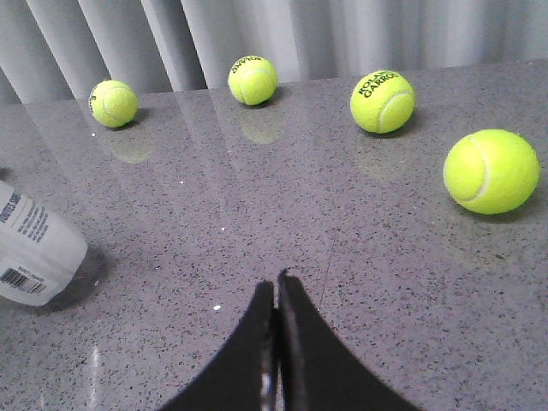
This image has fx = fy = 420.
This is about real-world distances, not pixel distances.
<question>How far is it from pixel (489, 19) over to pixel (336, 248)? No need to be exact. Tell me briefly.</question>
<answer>Around 411 mm.</answer>
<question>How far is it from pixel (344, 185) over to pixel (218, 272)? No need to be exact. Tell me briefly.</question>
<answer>Around 151 mm.</answer>
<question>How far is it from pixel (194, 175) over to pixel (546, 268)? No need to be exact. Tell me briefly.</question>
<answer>Around 345 mm.</answer>
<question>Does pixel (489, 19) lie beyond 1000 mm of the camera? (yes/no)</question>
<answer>No</answer>
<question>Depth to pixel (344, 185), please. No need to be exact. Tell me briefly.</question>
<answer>Approximately 413 mm.</answer>
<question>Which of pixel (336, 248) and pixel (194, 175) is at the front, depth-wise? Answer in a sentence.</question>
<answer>Pixel (336, 248) is nearer.</answer>
